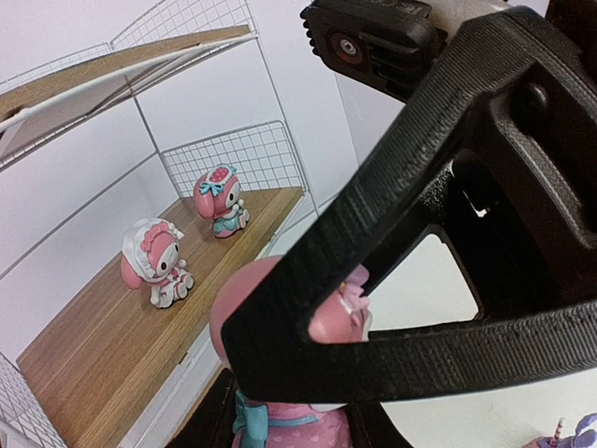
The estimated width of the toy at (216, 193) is 4 cm.
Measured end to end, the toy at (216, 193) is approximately 6 cm.
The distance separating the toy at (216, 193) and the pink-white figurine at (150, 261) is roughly 8 cm.
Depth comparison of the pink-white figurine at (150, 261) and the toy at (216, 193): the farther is the toy.
